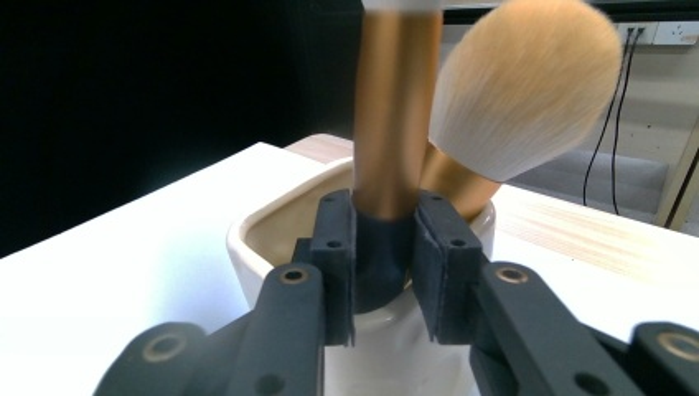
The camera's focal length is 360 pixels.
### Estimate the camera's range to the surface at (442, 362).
The depth is 10.5 centimetres.

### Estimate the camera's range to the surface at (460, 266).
The depth is 7.3 centimetres.

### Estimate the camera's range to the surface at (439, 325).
The depth is 7.9 centimetres.

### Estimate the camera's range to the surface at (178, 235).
The depth is 33.0 centimetres.

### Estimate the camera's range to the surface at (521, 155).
The depth is 10.2 centimetres.

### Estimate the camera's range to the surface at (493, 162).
The depth is 10.6 centimetres.

